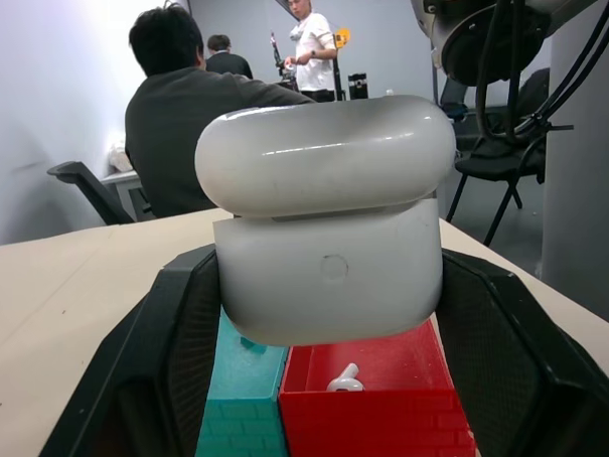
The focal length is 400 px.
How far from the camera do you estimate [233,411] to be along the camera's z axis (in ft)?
0.590

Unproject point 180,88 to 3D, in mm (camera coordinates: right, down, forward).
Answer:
(-309, -350, 974)

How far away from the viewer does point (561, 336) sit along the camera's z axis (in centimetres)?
6.3

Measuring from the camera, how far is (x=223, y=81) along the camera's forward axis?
3.260 feet

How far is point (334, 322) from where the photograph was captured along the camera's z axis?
0.087m

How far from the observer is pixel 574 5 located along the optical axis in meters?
0.243

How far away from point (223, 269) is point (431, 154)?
5.1 centimetres

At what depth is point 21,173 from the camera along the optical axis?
35.87 inches

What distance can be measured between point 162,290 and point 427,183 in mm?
56

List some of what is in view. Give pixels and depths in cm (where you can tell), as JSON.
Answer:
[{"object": "red-and-blue tray", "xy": [382, 422]}, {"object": "white case", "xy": [325, 242], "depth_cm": 8.3}]

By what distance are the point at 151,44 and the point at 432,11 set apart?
89.7 centimetres

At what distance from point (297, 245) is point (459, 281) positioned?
0.035 metres

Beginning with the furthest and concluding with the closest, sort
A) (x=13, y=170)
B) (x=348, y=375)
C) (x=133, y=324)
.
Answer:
(x=13, y=170) > (x=348, y=375) > (x=133, y=324)

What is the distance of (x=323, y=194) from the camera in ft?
0.257

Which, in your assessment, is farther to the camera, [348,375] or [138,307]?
[348,375]

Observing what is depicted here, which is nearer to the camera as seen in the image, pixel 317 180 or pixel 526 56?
pixel 317 180

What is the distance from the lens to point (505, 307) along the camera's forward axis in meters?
0.068

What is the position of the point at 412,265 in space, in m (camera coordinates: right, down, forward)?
(0.023, 0.008, 0.084)
